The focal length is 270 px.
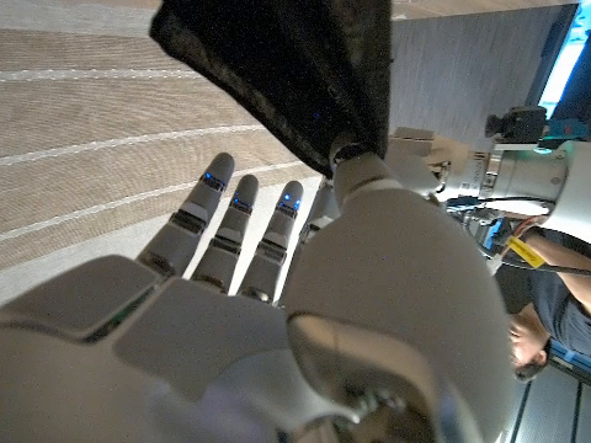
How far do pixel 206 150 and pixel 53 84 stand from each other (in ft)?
0.939

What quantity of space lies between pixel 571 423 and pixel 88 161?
3.727 metres

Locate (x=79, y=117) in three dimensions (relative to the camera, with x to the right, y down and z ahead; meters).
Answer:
(-0.376, -0.166, 0.465)

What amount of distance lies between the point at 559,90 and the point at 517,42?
291 millimetres

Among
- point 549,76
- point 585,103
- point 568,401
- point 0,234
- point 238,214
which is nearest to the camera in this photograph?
point 238,214

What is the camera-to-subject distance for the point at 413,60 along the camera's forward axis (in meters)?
1.759

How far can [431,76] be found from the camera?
1715mm

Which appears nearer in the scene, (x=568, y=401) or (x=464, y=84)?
(x=464, y=84)

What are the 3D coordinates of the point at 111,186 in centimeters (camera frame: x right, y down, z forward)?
(-36.7, -6.4, 53.1)

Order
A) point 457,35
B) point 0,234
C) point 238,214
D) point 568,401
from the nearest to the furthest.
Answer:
point 238,214, point 0,234, point 457,35, point 568,401

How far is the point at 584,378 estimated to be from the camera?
8.126 feet

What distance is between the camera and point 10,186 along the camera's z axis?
1.404ft

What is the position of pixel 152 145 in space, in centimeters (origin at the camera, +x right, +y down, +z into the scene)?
(-30.0, -14.5, 56.3)

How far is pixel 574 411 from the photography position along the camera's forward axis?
2408mm

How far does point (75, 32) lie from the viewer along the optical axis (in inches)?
17.06

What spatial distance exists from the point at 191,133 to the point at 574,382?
3.630 meters

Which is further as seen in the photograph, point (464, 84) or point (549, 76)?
point (464, 84)

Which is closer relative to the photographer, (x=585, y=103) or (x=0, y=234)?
(x=0, y=234)

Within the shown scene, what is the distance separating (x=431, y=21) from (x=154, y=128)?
1748 millimetres

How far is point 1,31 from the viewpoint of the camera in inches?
14.91

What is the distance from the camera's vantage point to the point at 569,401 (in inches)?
96.30

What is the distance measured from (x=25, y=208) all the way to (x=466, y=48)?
6.473 feet

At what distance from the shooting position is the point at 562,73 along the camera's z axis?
4.419 ft
